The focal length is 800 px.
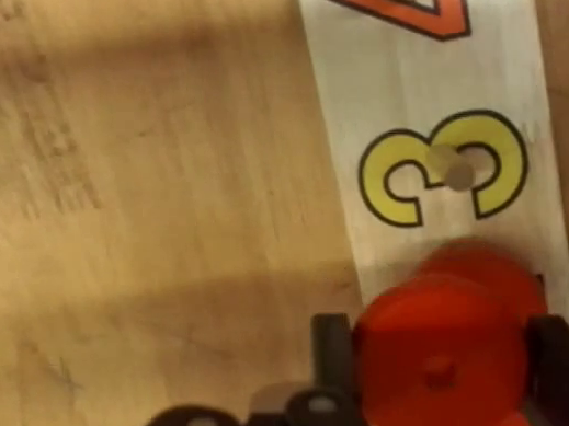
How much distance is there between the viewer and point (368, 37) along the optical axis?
203 millimetres

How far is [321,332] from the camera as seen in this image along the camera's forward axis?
6.09 inches

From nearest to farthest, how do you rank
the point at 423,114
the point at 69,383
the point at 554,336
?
the point at 554,336 → the point at 423,114 → the point at 69,383

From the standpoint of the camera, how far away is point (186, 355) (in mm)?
229

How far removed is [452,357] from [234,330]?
81 mm

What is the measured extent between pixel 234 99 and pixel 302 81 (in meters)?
0.018

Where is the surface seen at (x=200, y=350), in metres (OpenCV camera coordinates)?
(-0.024, 0.040, 0.228)

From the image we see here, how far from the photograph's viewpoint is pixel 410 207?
8.37 inches

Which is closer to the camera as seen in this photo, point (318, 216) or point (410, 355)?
point (410, 355)

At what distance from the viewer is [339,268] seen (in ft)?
0.718

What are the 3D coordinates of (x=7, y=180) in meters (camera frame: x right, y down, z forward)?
(-0.075, -0.009, 0.220)

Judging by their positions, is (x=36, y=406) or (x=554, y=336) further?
(x=36, y=406)

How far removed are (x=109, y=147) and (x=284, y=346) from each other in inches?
2.87

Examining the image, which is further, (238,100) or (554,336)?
(238,100)

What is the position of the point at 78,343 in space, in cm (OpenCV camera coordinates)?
(-5.9, 3.8, 23.0)

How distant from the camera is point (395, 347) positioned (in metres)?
0.162

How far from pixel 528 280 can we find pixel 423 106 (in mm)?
52

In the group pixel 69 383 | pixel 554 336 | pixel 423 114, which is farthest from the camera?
pixel 69 383

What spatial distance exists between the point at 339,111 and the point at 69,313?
0.095 meters

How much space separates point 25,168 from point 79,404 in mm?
71

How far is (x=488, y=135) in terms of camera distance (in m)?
0.207

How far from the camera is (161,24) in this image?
20.7cm

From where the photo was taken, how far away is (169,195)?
21.8 cm
